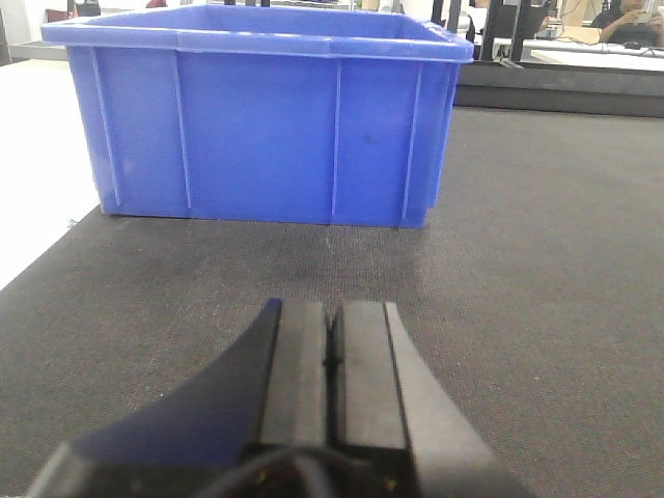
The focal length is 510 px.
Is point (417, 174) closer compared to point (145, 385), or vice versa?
point (145, 385)

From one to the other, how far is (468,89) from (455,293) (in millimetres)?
722

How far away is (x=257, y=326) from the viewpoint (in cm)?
10.9

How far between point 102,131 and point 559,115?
853mm

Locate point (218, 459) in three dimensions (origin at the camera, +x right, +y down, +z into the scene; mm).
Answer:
(-12, 29, 63)

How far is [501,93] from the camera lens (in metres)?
1.010

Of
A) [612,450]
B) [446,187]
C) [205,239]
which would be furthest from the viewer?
[446,187]

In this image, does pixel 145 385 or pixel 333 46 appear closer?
pixel 145 385

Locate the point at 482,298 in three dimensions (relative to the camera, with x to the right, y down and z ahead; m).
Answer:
(0.123, 0.054, 0.386)

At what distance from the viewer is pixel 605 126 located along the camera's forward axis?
933 mm

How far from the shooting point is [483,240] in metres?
0.480

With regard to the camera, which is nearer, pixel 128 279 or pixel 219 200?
pixel 128 279

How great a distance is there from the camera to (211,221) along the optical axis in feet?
1.592

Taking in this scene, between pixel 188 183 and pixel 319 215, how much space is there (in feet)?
0.407

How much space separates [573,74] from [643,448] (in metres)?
0.888

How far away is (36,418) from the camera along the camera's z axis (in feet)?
0.870

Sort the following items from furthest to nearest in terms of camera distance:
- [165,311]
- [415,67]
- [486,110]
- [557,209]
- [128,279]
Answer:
[486,110], [557,209], [415,67], [128,279], [165,311]

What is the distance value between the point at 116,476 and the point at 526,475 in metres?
0.239

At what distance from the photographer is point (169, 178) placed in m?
0.470

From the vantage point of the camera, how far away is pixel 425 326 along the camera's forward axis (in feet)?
1.149

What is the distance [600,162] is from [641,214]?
19.1cm

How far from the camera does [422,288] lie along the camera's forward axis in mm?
395

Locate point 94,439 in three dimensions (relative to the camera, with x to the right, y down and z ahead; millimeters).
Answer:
(-29, 27, 66)
